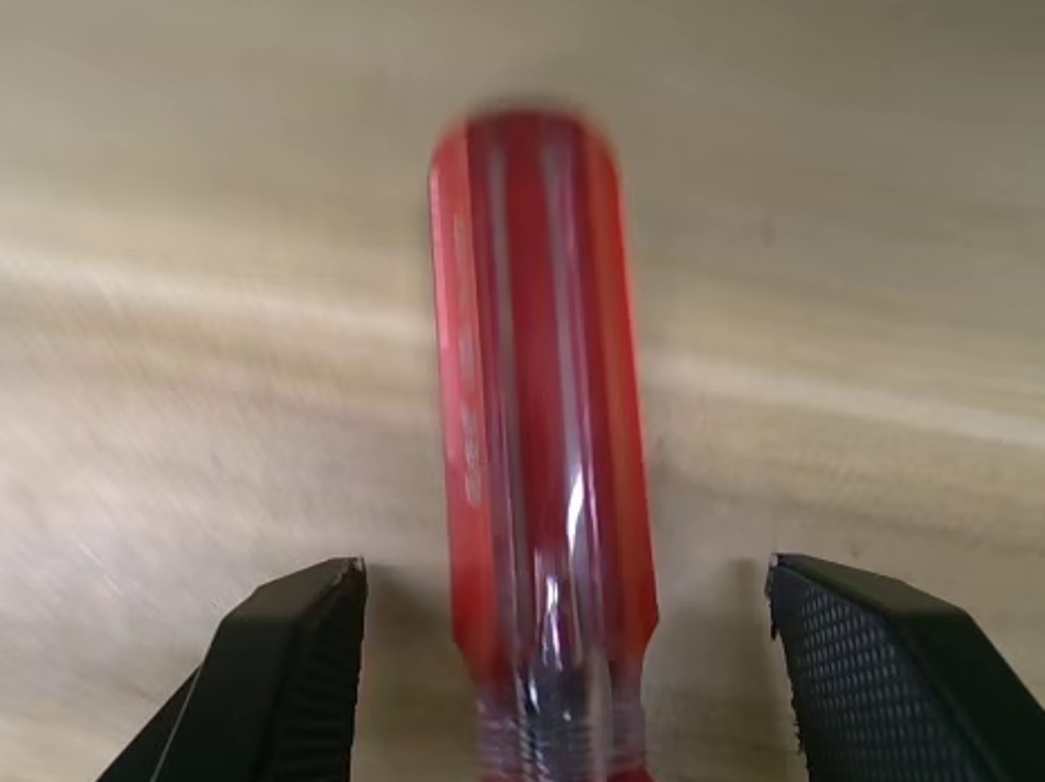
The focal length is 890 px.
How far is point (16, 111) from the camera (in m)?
0.117
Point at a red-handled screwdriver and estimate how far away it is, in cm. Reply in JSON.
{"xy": [540, 475], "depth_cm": 9.6}
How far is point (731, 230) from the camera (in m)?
0.118
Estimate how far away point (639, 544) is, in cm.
9.9
